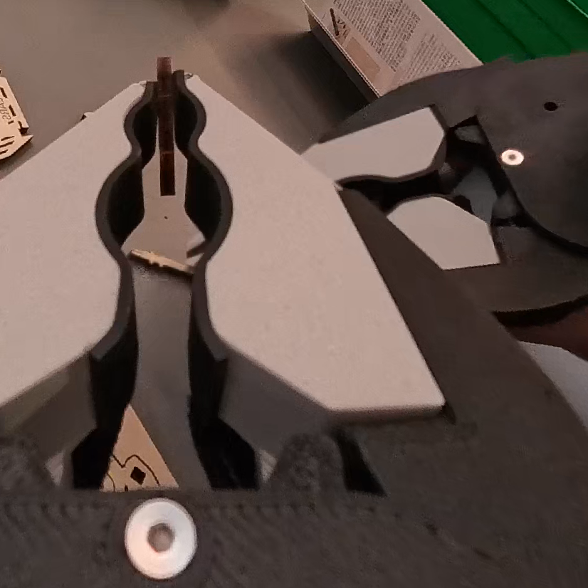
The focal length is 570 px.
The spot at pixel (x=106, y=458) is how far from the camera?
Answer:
6.6in
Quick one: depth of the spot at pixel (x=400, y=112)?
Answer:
8.3in
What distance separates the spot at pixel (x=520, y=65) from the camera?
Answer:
8.1in
